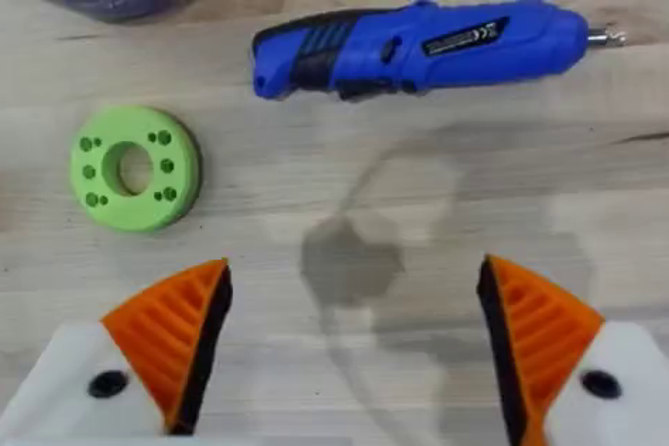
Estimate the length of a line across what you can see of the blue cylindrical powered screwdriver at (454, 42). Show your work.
True span: about 20.1 cm
Endpoints: (254, 65), (589, 27)
Span in pixels = sqrt((589 - 254)^2 + (65 - 27)^2) = 337 px
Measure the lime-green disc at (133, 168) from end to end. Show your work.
True span: about 9.0 cm
Endpoints: (71, 168), (199, 168)
Span in pixels = 199 - 71 = 128 px
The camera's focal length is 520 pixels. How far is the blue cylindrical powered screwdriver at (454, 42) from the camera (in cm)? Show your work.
Distance = focal length * true span / span in pixels = 520 * 20.1 / 337 = 31.0 cm
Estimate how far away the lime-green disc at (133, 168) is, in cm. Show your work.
Distance = focal length * true span / span in pixels = 520 * 9.0 / 128 = 36.6 cm
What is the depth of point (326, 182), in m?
0.363
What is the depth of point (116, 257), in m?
0.387
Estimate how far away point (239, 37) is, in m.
0.360
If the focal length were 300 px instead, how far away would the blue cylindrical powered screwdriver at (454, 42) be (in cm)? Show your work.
Distance = focal length * true span / span in pixels = 300 * 20.1 / 337 = 17.9 cm
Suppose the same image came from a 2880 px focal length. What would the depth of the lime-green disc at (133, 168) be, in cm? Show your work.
Distance = focal length * true span / span in pixels = 2880 * 9.0 / 128 = 202.5 cm
